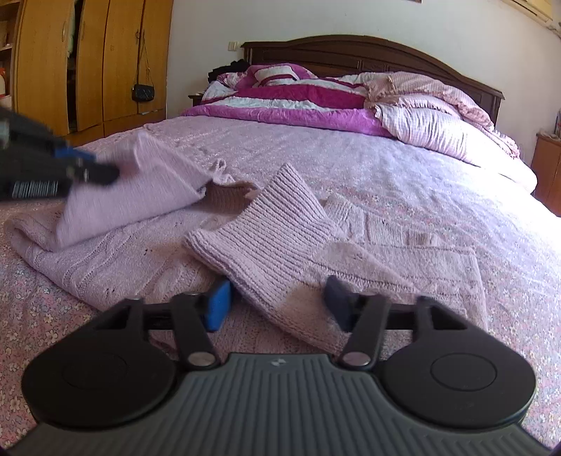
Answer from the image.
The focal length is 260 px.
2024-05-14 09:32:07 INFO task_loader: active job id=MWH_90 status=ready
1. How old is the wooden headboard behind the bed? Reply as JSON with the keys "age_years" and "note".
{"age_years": null, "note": "The headboard's age can't be told from the photo."}
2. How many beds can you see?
You can see one bed.
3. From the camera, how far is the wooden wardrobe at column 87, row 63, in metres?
1.33 m
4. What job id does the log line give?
The job id is MWH_90.
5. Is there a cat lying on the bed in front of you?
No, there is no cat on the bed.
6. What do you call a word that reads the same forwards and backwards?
A word that reads the same in both directions is called a palindrome.
